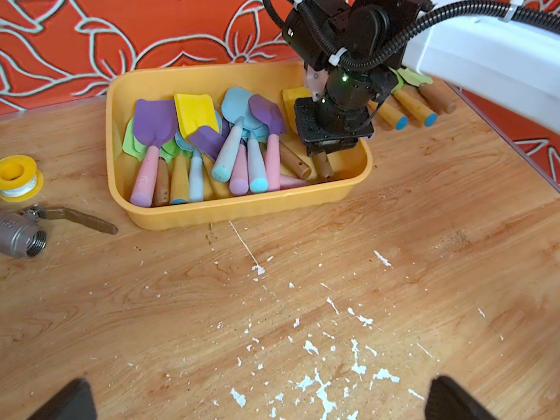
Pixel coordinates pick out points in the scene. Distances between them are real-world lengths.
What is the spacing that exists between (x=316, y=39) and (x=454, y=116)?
436 mm

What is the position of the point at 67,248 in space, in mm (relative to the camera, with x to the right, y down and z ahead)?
(-268, 45, 418)

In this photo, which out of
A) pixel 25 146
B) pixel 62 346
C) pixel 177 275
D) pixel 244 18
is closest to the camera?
pixel 62 346

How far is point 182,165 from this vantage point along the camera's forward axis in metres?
0.474

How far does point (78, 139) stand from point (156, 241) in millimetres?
213

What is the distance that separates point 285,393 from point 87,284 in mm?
258

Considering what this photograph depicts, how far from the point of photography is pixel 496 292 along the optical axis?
50.1cm

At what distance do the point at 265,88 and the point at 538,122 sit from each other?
0.385 metres

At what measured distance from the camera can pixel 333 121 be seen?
0.433 meters

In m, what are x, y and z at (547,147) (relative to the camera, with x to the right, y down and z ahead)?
(0.521, -0.116, 0.708)

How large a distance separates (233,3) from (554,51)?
0.484 metres

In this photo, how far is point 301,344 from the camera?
41.4cm

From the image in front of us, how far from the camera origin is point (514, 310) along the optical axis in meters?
0.490

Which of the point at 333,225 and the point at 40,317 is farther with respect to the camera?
the point at 333,225

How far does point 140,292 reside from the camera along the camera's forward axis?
0.408 metres

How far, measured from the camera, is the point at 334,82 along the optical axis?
0.396 m

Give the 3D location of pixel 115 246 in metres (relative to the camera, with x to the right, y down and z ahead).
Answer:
(-0.213, 0.043, 0.433)

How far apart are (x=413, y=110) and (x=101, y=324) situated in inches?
23.54

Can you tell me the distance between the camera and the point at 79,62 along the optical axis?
0.525 m

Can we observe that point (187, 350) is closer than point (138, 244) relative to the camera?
Yes

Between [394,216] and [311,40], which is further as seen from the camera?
[394,216]

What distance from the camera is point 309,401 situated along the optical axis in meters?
0.384

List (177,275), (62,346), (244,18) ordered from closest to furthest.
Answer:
1. (62,346)
2. (177,275)
3. (244,18)
